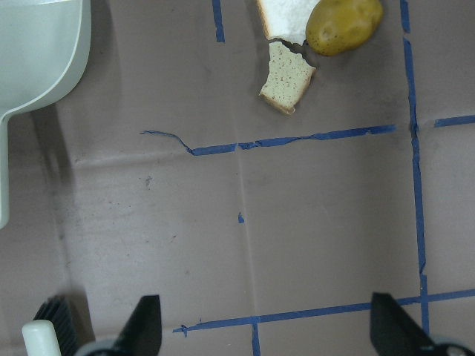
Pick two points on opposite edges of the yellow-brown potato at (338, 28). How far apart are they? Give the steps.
Actual size ~ 8.0 cm
Endpoints: (306, 28), (376, 28)
Apparent size = 376 - 306 = 70 px
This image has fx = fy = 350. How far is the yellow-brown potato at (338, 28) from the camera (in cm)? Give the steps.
Distance = focal length * actual size / apparent size = 350 * 8.0 / 70 = 40.0 cm
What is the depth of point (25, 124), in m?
0.447
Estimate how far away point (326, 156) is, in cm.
45.5
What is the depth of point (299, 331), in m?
0.480
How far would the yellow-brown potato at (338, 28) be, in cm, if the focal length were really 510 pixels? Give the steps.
Distance = focal length * actual size / apparent size = 510 * 8.0 / 70 = 58.3 cm
